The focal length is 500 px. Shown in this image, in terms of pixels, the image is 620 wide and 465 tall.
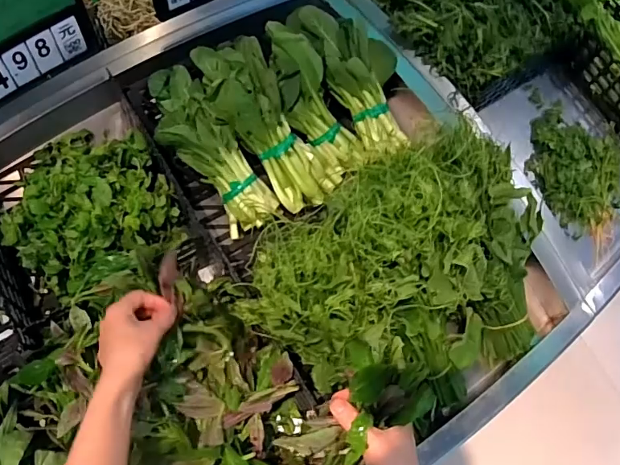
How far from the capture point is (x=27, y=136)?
2.265 ft

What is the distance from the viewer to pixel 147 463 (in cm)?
46.9

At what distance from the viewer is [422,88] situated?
78.8 cm

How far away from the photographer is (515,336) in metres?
0.675

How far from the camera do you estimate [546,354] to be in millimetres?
660

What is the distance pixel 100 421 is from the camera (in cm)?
37.8

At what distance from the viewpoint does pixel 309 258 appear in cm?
52.4

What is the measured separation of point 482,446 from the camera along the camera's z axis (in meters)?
1.250

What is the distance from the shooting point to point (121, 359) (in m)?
0.426
